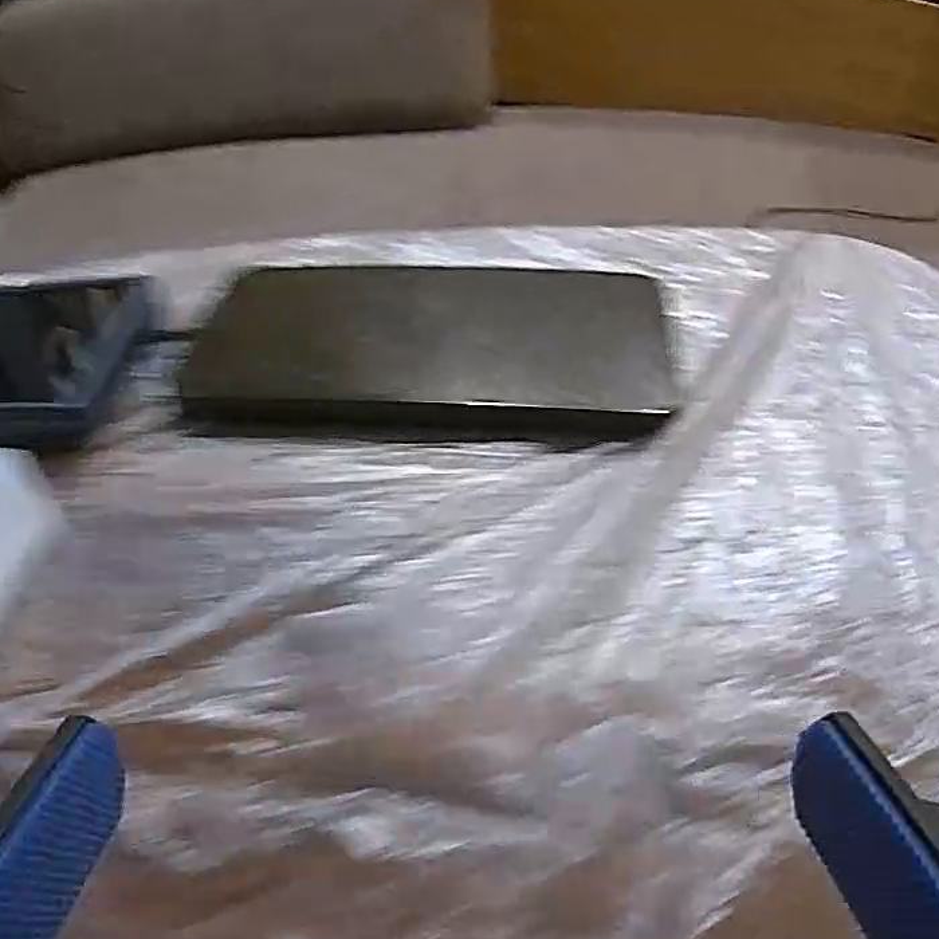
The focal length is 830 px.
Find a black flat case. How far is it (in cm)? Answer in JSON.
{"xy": [439, 358], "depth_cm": 21.9}
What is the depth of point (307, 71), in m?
1.176
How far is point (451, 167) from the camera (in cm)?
114.8
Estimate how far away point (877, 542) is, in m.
0.177
